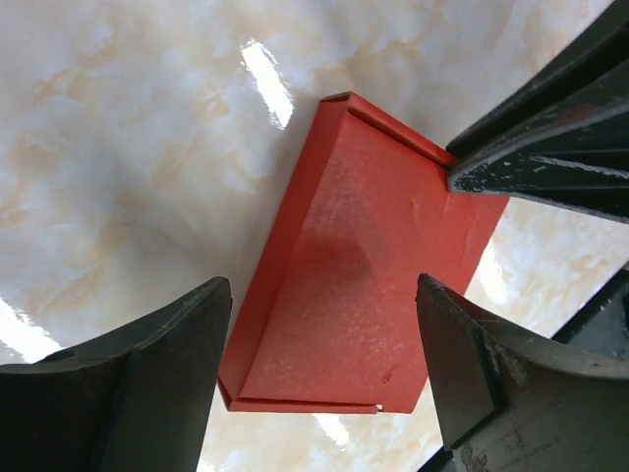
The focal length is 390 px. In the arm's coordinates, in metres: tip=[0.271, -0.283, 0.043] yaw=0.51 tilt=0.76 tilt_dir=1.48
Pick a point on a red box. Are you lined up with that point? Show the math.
Red box: at (326, 341)
Spot straight below the gripper: (317, 282)
Offset right in the picture ≈ 0.004 m
Offset up in the picture ≈ -0.027 m
Picture right, in the arm's axes = (cos(yaw), sin(yaw)) = (cos(0.51), sin(0.51)) = (0.873, 0.488)
Picture up, in the arm's axes = (-sin(yaw), cos(yaw)) = (-0.488, 0.873)
Move = offset right * picture right + offset up * picture up = 0.004 * (0.873, 0.488) + (-0.027) * (-0.488, 0.873) = (0.017, -0.022) m
Target = tip + move = (0.271, -0.283) + (0.017, -0.022) = (0.288, -0.305) m
Length of the move = sqrt(0.017^2 + (-0.022)^2) = 0.028 m
Lined up (within 0.02 m)? 0.028 >= 0.02, so no
